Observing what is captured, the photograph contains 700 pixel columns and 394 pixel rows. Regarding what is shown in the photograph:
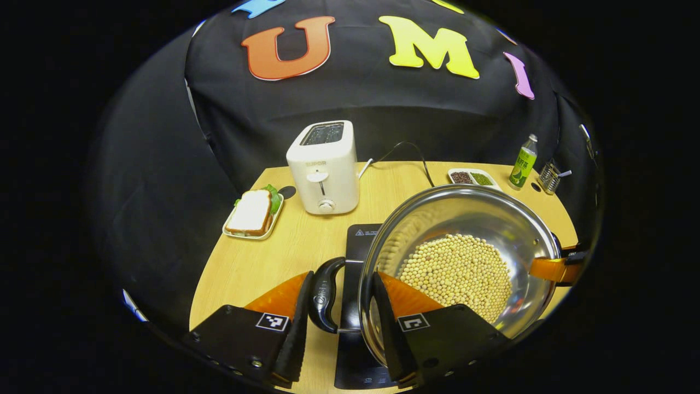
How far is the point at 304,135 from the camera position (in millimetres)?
334

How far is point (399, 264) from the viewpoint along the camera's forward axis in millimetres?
187

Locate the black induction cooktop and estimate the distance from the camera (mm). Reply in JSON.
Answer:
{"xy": [358, 241], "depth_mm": 258}

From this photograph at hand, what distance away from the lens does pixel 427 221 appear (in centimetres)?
20.1

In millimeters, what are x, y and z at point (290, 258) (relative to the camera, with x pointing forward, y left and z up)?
(286, 106, -119)

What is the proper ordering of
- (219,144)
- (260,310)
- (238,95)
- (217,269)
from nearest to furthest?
(260,310), (217,269), (238,95), (219,144)

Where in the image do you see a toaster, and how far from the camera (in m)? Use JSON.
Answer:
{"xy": [324, 166], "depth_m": 0.274}

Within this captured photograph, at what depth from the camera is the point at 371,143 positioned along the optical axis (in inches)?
21.17

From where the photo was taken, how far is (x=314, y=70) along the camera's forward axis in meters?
0.362

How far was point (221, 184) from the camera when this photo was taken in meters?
0.559

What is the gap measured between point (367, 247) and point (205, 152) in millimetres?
660

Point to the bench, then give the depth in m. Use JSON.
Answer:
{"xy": [251, 262], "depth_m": 0.275}

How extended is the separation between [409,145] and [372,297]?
1.789ft

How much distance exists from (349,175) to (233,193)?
0.583 metres

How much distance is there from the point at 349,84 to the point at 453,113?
34.8 cm

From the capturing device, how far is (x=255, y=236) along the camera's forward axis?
30.4 centimetres

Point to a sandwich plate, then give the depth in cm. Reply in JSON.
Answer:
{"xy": [275, 216], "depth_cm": 34.8}

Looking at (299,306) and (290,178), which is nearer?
(299,306)

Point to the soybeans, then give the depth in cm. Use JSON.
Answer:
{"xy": [456, 273], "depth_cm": 16.8}

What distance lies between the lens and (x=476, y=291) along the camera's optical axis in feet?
0.461

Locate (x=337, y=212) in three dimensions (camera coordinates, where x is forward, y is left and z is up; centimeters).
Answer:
(35.3, 2.4, -2.8)

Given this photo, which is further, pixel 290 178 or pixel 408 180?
pixel 290 178
